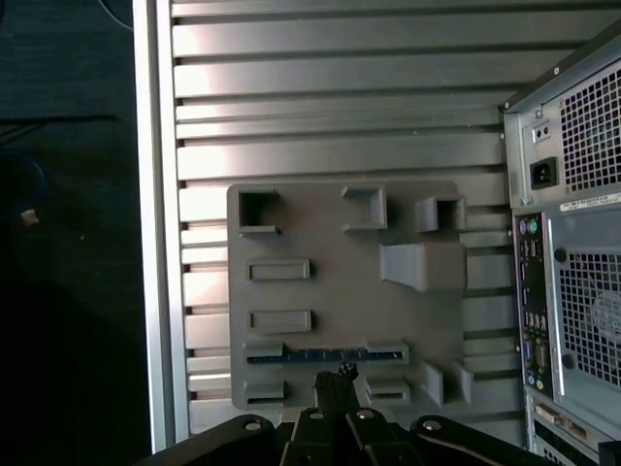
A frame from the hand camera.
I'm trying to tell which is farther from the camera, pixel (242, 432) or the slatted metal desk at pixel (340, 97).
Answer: the slatted metal desk at pixel (340, 97)
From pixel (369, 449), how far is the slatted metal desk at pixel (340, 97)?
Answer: 13.1 in
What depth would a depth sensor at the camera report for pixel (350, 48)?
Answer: 14.5 in
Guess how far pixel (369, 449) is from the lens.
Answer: 3.7 in
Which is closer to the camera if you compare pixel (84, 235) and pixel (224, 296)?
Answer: pixel (224, 296)
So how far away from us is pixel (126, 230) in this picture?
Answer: 46.3 in
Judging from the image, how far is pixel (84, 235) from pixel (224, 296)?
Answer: 40.3 in
